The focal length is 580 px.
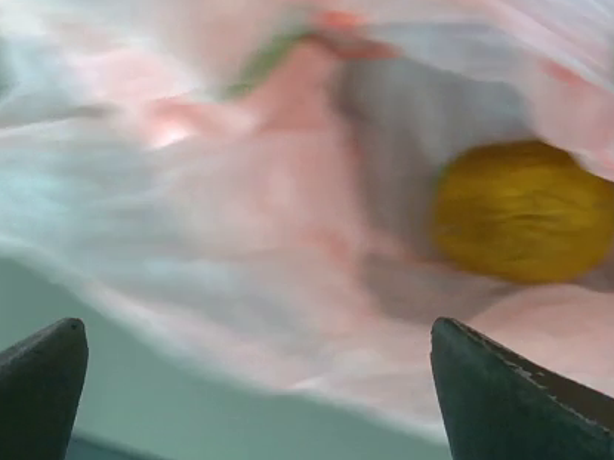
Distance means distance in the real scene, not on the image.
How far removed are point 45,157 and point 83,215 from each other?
0.081ft

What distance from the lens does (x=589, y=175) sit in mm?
207

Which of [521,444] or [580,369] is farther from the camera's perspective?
[580,369]

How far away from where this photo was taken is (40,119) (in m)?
0.21

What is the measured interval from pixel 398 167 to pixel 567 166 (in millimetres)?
74

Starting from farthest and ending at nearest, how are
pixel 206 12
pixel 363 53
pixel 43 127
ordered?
pixel 363 53
pixel 43 127
pixel 206 12

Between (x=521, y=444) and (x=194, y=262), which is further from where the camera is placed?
(x=194, y=262)

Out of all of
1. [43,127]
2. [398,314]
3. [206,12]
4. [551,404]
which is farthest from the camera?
[398,314]

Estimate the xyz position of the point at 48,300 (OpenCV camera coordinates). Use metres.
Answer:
(-0.156, 0.043, 0.339)

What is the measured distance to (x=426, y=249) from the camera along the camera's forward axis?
24.7 cm

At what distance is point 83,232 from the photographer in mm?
208

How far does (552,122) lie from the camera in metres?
0.20

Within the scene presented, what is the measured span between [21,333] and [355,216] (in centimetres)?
23.8

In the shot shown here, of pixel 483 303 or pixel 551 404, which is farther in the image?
pixel 483 303

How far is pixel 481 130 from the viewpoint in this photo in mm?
253

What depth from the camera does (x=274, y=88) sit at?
216mm

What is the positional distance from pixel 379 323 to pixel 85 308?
7.62 inches

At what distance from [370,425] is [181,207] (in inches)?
6.11

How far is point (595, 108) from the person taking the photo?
0.18m

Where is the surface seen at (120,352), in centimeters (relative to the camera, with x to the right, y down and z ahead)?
(-10.9, 7.2, 33.1)

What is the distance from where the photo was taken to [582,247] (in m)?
0.21

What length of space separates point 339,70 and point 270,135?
2.31 inches

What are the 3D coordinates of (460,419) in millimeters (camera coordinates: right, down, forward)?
(34, 42, 128)
